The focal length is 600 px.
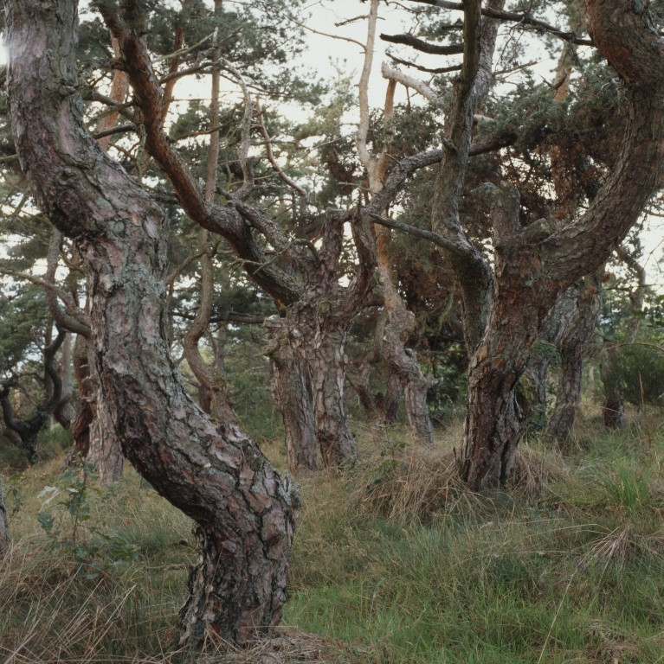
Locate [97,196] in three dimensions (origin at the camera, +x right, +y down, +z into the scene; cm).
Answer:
(-103, -59, 263)

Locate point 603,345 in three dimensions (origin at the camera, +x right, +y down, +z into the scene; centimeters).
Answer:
(402, 20, 891)

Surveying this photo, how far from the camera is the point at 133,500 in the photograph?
278 inches

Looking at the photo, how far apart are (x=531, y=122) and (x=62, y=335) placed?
11.4 metres

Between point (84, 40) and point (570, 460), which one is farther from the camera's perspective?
point (84, 40)

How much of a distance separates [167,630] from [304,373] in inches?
225

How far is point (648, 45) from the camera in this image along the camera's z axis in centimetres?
423

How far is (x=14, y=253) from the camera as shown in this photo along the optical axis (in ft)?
54.3

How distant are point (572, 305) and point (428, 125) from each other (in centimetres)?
496

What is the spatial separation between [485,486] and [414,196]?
834 cm

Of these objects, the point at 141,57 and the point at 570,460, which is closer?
the point at 141,57

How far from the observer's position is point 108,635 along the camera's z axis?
2.88 meters

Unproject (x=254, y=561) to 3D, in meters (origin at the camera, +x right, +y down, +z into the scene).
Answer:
(-0.37, 1.10, 2.88)

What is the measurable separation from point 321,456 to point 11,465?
1201 cm

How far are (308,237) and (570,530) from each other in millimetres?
12519

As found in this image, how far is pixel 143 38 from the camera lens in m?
4.39

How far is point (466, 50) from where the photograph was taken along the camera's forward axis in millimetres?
4918

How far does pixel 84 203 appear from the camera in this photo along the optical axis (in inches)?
103

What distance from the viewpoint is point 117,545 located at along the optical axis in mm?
3770

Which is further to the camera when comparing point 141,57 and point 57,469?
point 57,469

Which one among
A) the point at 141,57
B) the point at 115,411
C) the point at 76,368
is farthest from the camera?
the point at 76,368

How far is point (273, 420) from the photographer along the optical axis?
14281mm

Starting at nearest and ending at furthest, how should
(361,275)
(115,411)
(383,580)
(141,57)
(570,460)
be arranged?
(115,411) → (383,580) → (141,57) → (570,460) → (361,275)
